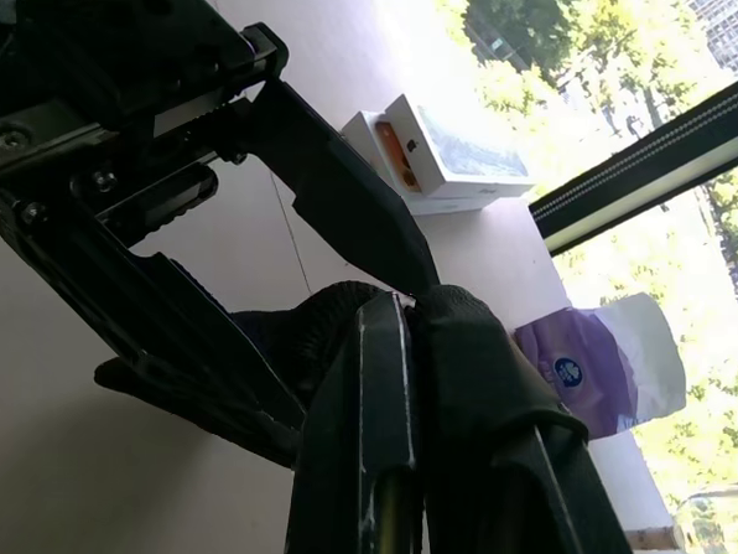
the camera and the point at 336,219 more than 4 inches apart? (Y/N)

Y

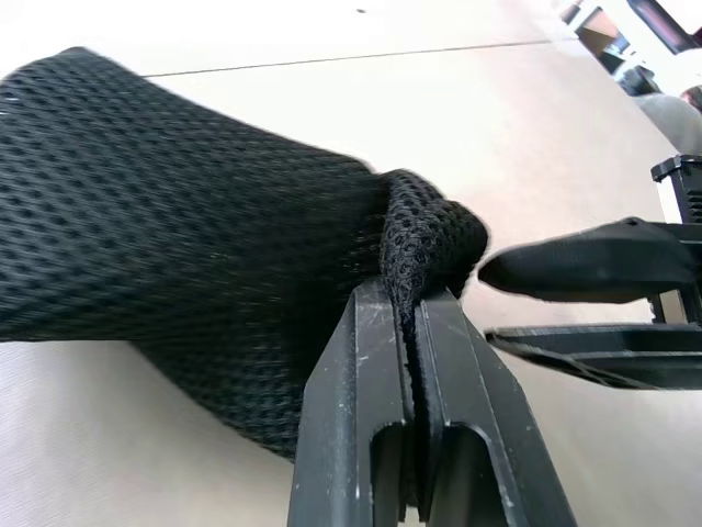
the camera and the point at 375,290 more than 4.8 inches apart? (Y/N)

N

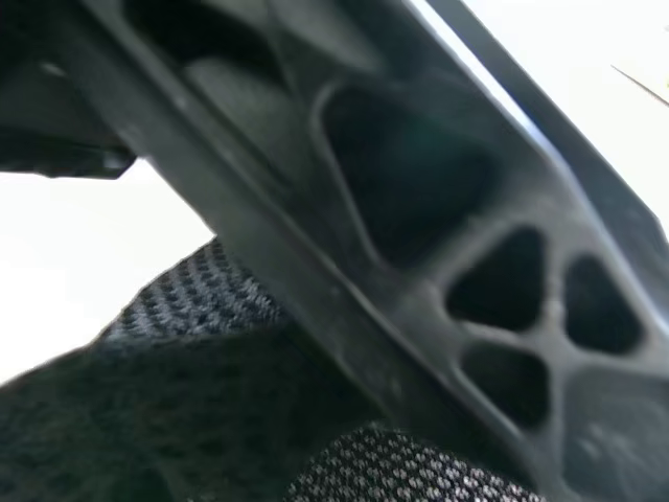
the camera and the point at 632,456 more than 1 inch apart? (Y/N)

Y

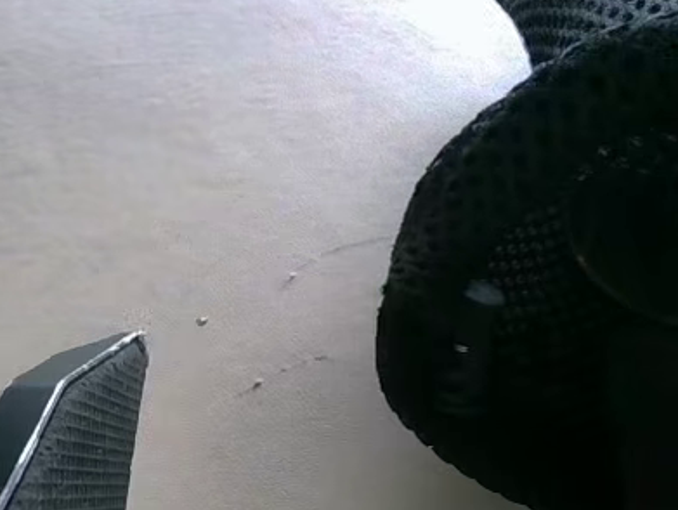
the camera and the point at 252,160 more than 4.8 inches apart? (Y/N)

Y

